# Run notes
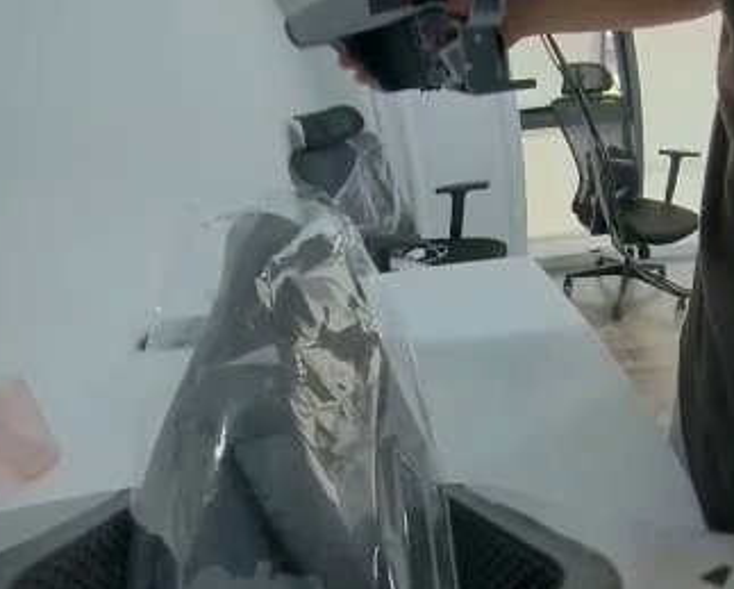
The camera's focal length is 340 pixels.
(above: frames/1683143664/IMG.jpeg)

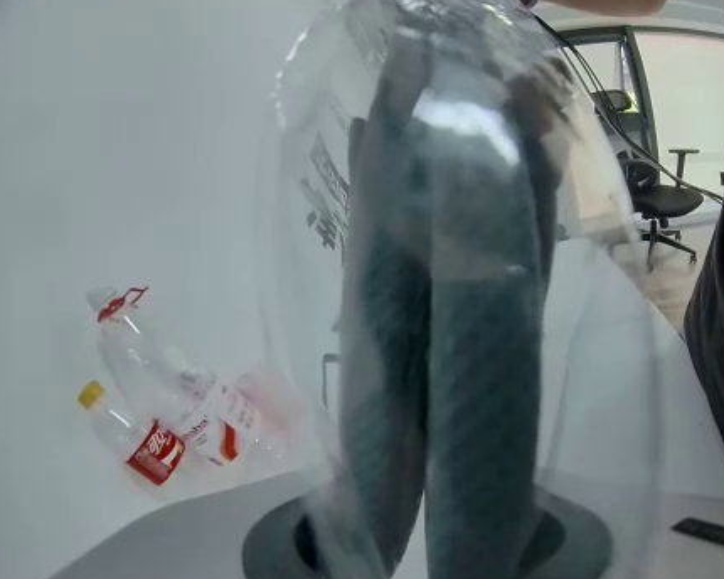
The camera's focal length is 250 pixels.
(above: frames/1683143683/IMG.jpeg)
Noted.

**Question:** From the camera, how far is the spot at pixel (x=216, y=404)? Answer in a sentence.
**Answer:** Along the camera's viewing axis, the spot at pixel (x=216, y=404) is 0.27 m out.

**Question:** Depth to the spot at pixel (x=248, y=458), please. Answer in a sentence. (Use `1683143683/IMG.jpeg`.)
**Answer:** The picture puts the spot at pixel (x=248, y=458) at a depth of 0.28 m.

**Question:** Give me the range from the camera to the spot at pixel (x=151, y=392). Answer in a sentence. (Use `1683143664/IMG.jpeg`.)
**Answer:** The z-distance from the camera to the spot at pixel (x=151, y=392) is 0.36 m.

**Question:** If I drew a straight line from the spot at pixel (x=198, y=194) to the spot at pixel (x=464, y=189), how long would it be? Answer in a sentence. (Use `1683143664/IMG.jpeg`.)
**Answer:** The distance from the spot at pixel (x=198, y=194) to the spot at pixel (x=464, y=189) is 1.23 m.

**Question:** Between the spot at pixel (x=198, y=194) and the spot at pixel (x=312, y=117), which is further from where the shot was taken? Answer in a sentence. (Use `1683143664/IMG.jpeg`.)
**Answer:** Of the spot at pixel (x=312, y=117) and the spot at pixel (x=198, y=194), the more distant from the viewpoint is the spot at pixel (x=312, y=117).

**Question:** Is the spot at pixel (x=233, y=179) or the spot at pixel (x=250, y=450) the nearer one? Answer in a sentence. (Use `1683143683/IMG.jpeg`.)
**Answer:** Of the spot at pixel (x=233, y=179) and the spot at pixel (x=250, y=450), the shallower in depth is the spot at pixel (x=250, y=450).

